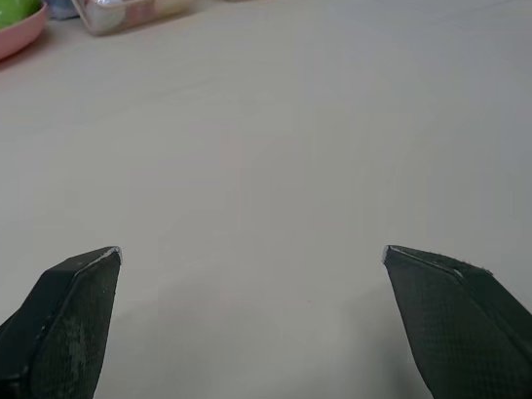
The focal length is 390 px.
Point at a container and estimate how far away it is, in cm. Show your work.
Location: (108, 10)
Opposite edges: (79, 11), (180, 11)
Apparent span = 180 − 79 = 101 px
Physical span ≈ 10.4 cm
Depth = focal length × physical span / apparent span = 390 × 10.4 / 101 = 40.2 cm
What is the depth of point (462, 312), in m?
0.07
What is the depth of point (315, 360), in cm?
10.8
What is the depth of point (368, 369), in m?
0.10
